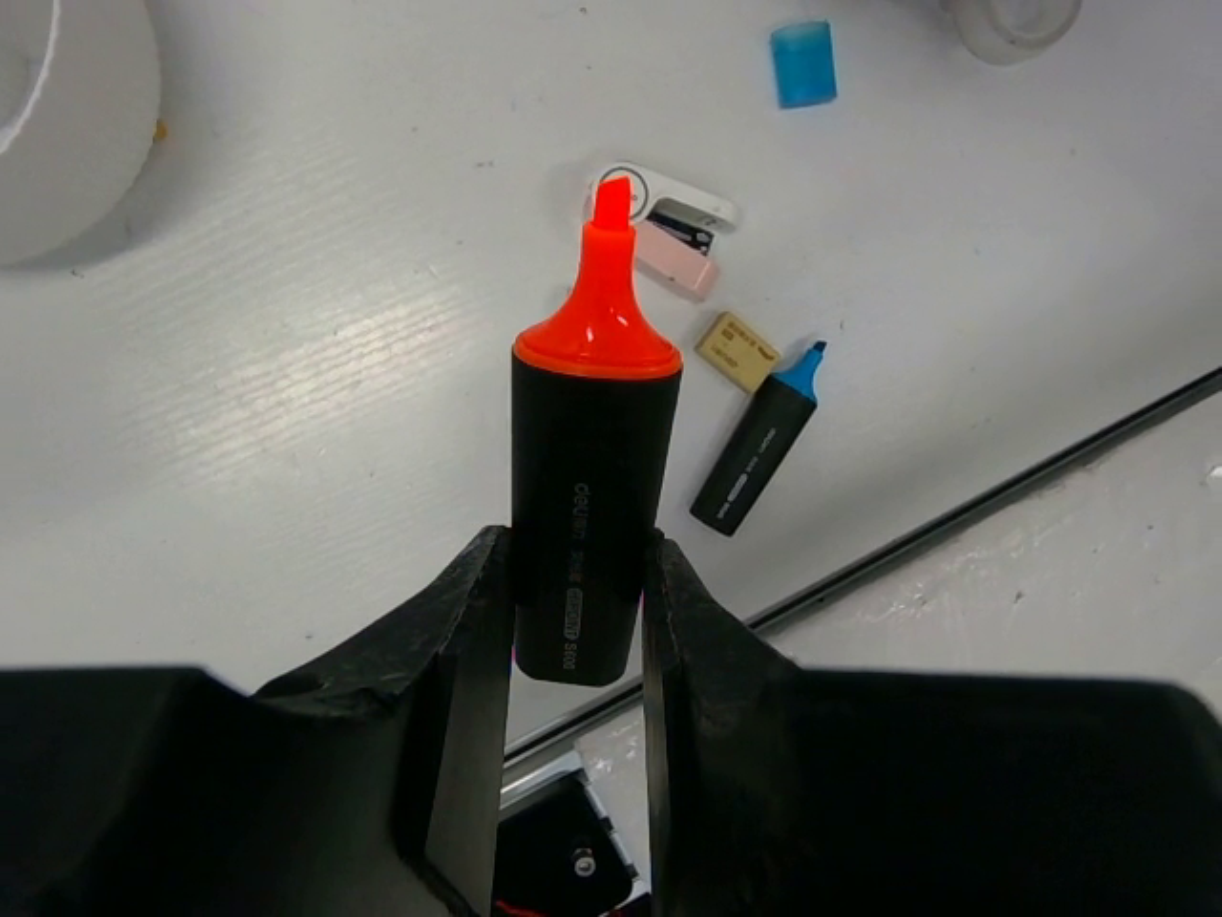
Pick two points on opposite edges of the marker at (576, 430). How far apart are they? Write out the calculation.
Physical size ≈ 2.6 cm
Endpoints: (511, 430), (668, 432)
Apparent size = √((668 - 511)² + (432 - 430)²) = 157 px
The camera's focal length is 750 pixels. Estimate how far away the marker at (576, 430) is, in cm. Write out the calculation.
Distance = focal length × physical size / apparent size = 750 × 2.6 / 157 = 12.4 cm
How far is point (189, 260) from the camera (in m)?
0.30
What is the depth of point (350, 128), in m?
0.30
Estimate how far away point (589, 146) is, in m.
0.32
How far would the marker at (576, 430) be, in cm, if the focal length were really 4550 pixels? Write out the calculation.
Distance = focal length × physical size / apparent size = 4550 × 2.6 / 157 = 75.4 cm
